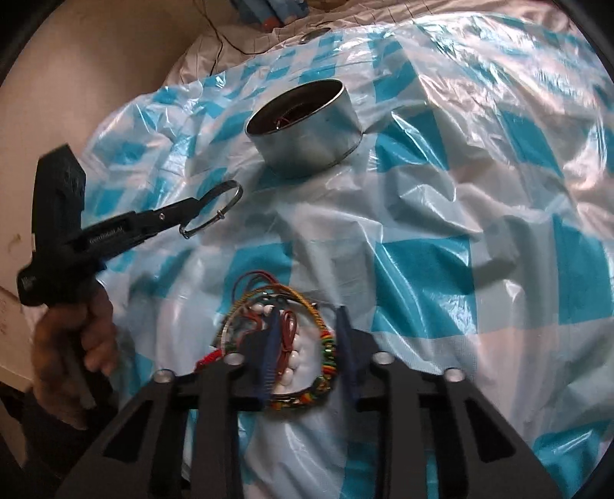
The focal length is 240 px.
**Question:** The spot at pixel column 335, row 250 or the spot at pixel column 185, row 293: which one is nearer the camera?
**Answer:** The spot at pixel column 335, row 250, by the look of it.

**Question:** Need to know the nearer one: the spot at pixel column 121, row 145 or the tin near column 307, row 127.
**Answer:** The nearer one is the tin near column 307, row 127.

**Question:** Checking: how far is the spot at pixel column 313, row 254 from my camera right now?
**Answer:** Roughly 14.4 cm from the viewpoint.

